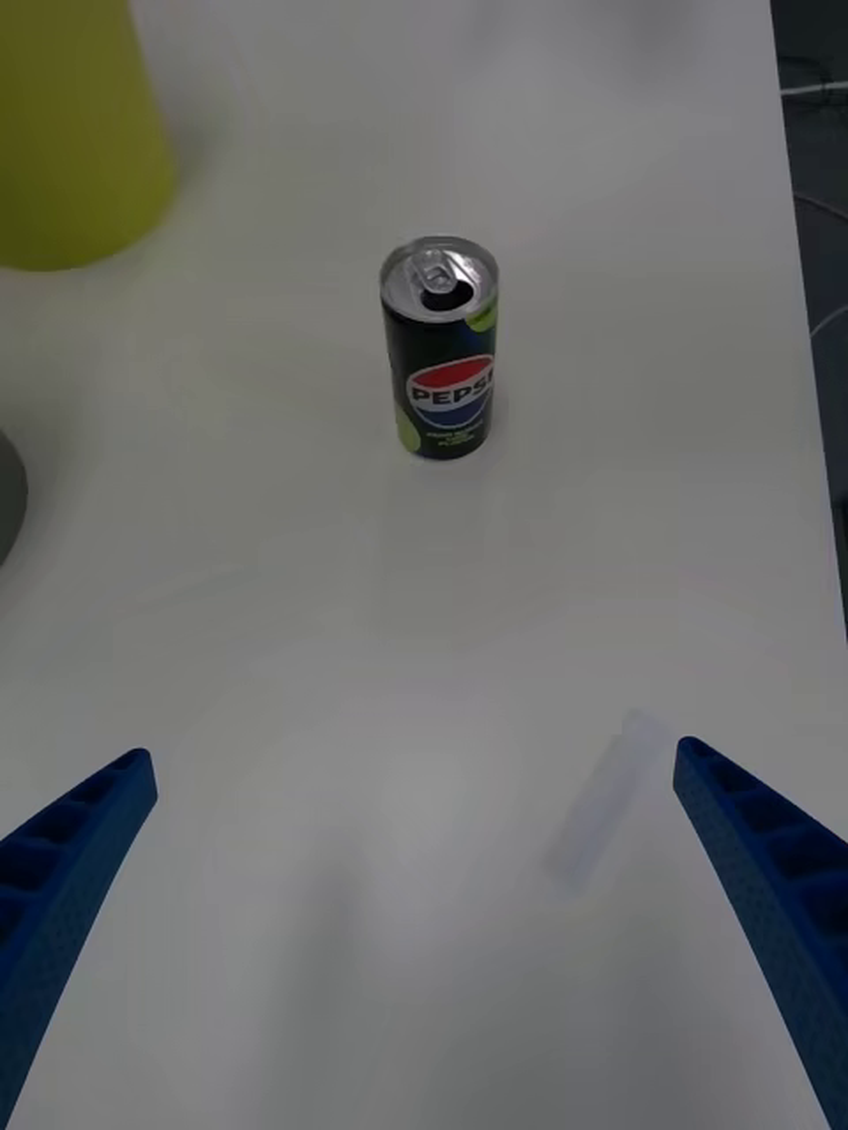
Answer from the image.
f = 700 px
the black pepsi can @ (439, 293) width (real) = 4.8 centimetres
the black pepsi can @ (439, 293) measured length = 11.1 centimetres
